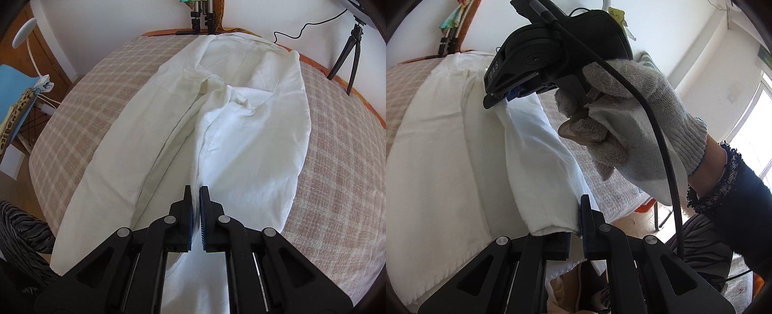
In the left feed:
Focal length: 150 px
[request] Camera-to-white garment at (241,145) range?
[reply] ~154 millimeters
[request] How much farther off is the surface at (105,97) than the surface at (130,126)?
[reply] ~54 millimeters
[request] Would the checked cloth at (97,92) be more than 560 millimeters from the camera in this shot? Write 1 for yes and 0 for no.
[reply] 0
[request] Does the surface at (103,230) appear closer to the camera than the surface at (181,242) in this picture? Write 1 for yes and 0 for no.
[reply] 0
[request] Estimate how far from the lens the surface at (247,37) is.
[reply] ~281 millimeters
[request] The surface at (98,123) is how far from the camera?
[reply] ~219 millimeters
